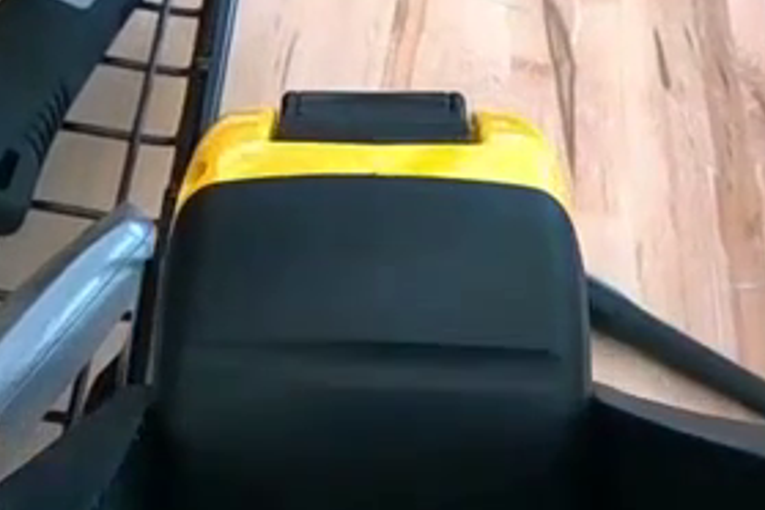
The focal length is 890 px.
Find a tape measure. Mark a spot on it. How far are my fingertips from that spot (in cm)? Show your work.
Where the fingertips would meet: at (375, 440), depth ≈ 11.0 cm
Tape measure: at (374, 333), depth ≈ 9.4 cm
Forward = object depth - fingertip depth = 9.4 - 11.0 = -1.6 cm
Right of the fingertips ≈ -0.2 cm
Down from the fingertips ≈ -1.4 cm
Distance = √(forward² + right² + down²) = √((-1.6)² + (-0.2)² + (-1.4)²) = 2.1 cm
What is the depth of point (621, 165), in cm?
27.5
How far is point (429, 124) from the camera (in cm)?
11.2
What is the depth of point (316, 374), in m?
0.09
